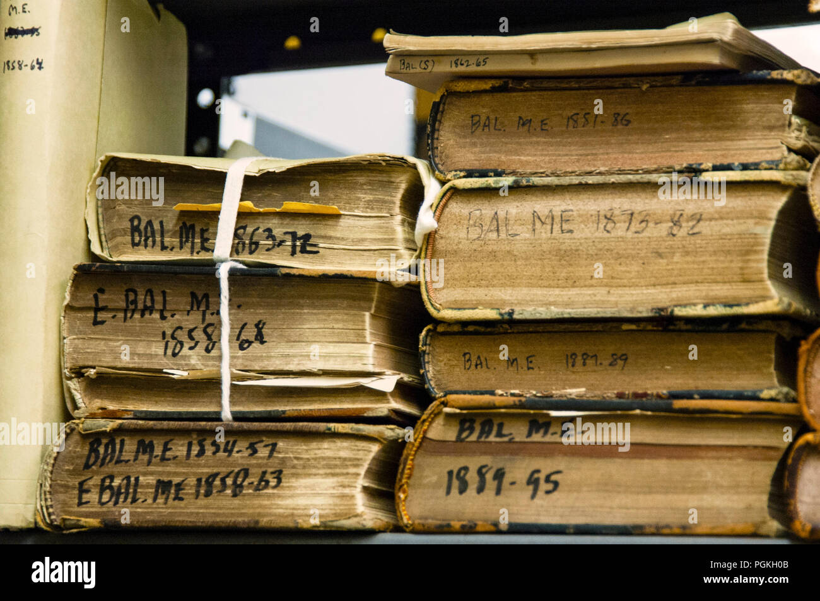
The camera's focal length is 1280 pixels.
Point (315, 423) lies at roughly 25.9 inches from the camera.
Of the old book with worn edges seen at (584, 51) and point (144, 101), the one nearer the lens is the old book with worn edges seen at (584, 51).
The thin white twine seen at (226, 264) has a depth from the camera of 26.5 inches.
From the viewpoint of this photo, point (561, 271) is 25.6 inches away.
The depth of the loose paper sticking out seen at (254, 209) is 26.9 inches.
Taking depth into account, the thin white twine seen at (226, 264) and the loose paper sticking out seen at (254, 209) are 1.4 inches apart.
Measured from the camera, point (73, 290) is 27.1 inches away.
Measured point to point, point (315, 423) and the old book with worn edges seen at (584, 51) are 9.2 inches apart.
